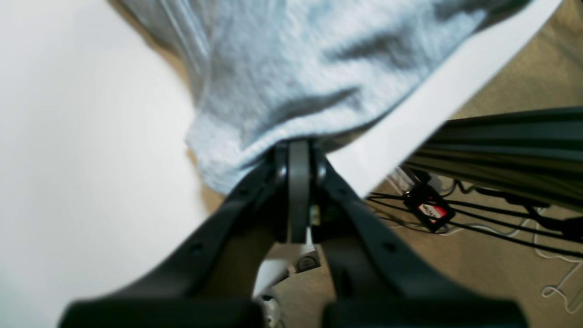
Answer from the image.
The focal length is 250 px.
The actual distance between the spot at (126, 173) and the spot at (243, 156) is close to 0.063 m.
Between the spot at (243, 156) and the spot at (111, 244), the one lying at greater depth is the spot at (111, 244).
The depth at the spot at (446, 14) is 0.107 m.
